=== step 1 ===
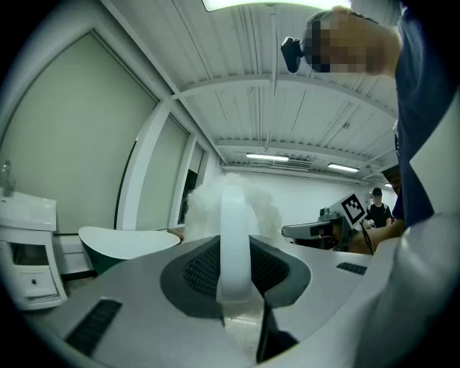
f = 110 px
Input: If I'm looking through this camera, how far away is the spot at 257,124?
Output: Approximately 209 cm.
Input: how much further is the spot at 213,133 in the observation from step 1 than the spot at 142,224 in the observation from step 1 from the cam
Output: Approximately 125 cm.
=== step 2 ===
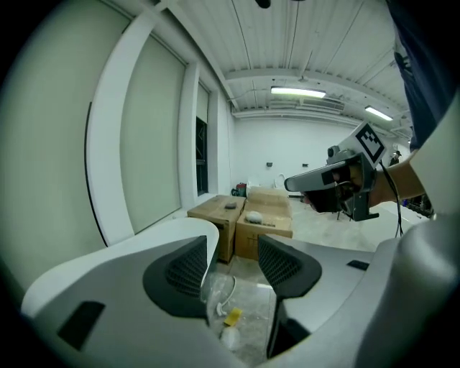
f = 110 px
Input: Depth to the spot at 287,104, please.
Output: Approximately 232 cm.
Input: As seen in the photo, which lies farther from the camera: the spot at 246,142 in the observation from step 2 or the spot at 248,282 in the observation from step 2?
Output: The spot at 246,142 in the observation from step 2.
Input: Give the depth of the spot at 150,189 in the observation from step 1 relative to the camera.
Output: Approximately 152 cm.
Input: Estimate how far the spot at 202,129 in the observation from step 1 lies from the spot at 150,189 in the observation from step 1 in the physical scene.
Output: Approximately 161 cm.
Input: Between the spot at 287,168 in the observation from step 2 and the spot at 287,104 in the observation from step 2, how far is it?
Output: Approximately 182 cm.
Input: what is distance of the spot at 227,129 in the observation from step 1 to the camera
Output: Approximately 243 cm.
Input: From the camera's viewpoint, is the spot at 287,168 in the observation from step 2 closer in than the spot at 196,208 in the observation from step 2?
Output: No.
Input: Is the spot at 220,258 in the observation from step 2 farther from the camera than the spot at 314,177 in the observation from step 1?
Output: No.
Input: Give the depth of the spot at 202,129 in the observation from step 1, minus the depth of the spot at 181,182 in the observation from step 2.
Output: 84 cm.
